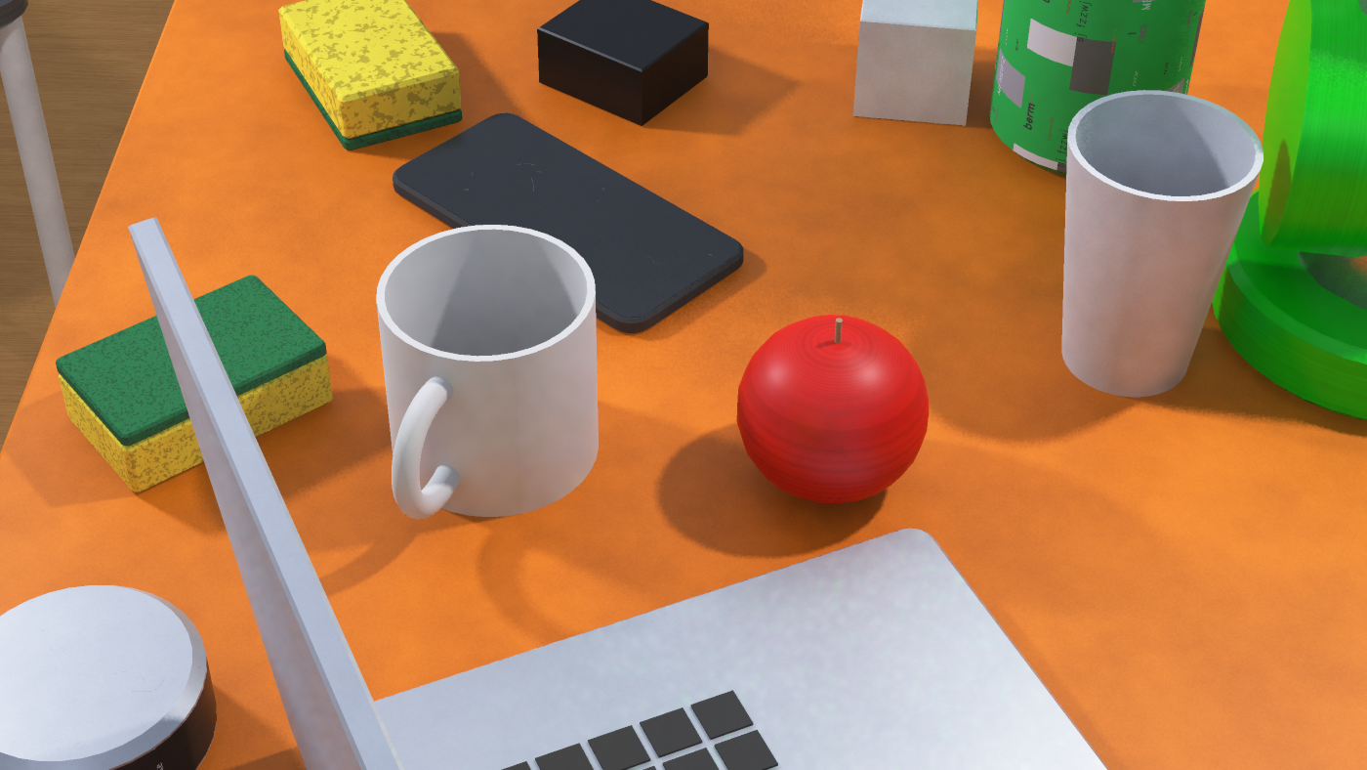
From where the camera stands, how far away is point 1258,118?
3.376 feet

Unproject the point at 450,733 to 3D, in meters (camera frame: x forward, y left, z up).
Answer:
(0.725, 0.078, -0.117)

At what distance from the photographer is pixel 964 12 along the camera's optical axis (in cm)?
99.7

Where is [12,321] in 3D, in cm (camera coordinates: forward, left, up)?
(222.9, 69.5, 6.5)

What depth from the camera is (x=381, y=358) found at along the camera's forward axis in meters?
0.890

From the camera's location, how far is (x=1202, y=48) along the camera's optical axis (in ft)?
3.529

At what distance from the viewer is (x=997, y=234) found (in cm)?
95.8

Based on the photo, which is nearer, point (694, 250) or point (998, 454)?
point (998, 454)

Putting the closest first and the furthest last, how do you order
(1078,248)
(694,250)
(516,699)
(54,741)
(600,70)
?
(54,741)
(516,699)
(1078,248)
(694,250)
(600,70)

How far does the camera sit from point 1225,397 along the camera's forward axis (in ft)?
2.877

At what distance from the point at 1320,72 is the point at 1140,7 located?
0.136 metres

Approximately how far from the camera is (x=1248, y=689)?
2.492 ft

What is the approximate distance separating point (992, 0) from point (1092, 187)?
319 mm

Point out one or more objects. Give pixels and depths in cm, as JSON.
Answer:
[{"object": "sponge", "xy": [146, 397], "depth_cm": 82.3}, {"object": "mug", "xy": [488, 405], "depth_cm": 78.3}]

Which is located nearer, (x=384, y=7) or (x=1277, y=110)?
(x=1277, y=110)

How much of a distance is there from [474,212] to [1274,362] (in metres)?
0.348

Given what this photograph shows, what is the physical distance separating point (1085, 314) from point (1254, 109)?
9.24 inches

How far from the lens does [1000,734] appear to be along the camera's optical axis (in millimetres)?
727
